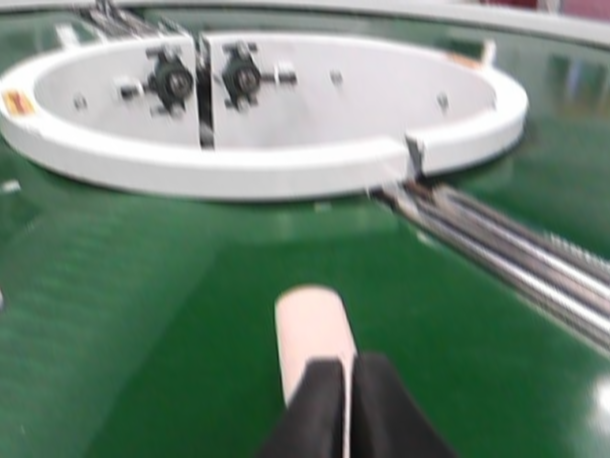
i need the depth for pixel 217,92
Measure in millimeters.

I'd say 1114mm.

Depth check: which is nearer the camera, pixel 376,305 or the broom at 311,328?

It looks like the broom at 311,328 is nearer.

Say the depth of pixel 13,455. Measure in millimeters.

I'd say 351mm.

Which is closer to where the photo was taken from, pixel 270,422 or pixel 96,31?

Pixel 270,422 is the nearer one.

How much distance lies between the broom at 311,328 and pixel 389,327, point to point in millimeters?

~116mm

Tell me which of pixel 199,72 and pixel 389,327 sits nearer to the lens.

That's pixel 389,327.

